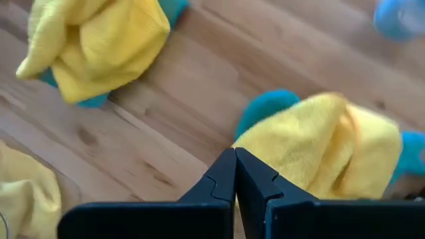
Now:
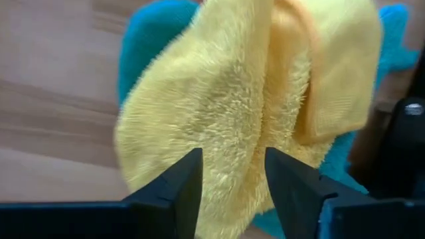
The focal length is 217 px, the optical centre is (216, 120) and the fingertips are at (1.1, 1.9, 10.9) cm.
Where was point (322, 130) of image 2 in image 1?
[350, 191]
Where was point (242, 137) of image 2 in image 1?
[304, 176]
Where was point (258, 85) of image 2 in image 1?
[321, 153]
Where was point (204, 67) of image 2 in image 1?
[295, 134]
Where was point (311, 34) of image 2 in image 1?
[357, 136]
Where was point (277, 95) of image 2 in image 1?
[329, 161]
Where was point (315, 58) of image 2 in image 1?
[356, 149]
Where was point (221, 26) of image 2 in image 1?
[312, 117]
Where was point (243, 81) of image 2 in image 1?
[314, 149]
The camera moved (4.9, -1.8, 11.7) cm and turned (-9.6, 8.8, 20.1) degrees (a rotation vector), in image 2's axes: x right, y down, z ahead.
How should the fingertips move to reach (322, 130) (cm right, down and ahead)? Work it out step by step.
In image 1: (350, 191)
Lens distortion: small, but the parallax is too slight for a reliable depth
Depth ~ 12.5 cm
Right of the camera = (x - centre x) * depth / focal length = (322 - 216) * 12.5 / 217 = 6.1 cm
Down from the camera = (y - centre y) * depth / focal length = (130 - 120) * 12.5 / 217 = 0.6 cm
Offset = (right, down, depth) - fingertips = (6.1, 0.6, 12.5) - (1.1, 1.9, 10.9) = (5.0, -1.3, 1.6) cm
If I closed now, would that point be between the fingertips? no
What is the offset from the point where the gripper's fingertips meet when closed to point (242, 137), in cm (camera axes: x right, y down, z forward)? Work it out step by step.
In image 1: (304, 176)
Lens distortion: small
With the camera's turn undone = (304, 176) rotated by (9.6, -8.8, -20.1) degrees = (273, 112)
Shift in x = 273 - 242 = 31 px
Pixels from centre = 273 - 216 = 57 px
Depth = (focal length * move right - pixels from centre * move ahead) / shift = (217 * 4.9 - 57 * 11.7) / 31 = (1063.3 - 666.9) / 31 = 396.4 / 31 = 12.8 cm
Right of the camera = (x - centre x) * depth / focal length = (242 - 216) * 12.8 / 217 = 1.5 cm
Down from the camera = (y - centre y) * depth / focal length = (137 - 120) * 12.8 / 217 = 1.0 cm
Offset = (right, down, depth) - fingertips = (1.5, 1.0, 12.8) - (1.1, 1.9, 10.9) = (0.4, -0.9, 1.9) cm
If I closed now, would that point be between the fingertips? no
